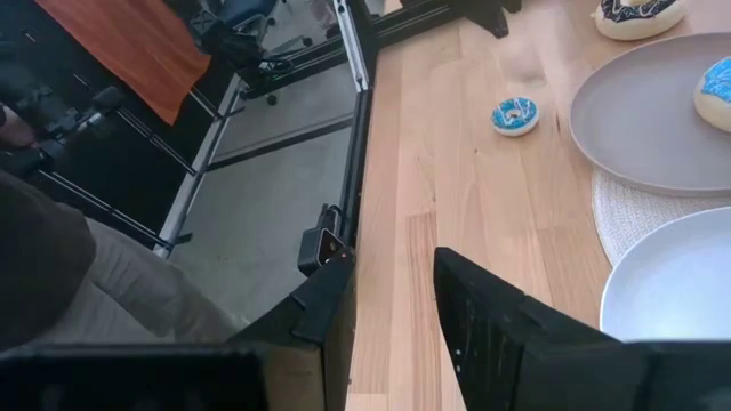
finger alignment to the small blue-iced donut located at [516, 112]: 16cm to the right, 1cm up
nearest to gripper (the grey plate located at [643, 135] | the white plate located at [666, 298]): The white plate
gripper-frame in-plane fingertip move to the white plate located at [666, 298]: 20cm to the right, 10cm down
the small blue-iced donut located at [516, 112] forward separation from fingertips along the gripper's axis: 32cm
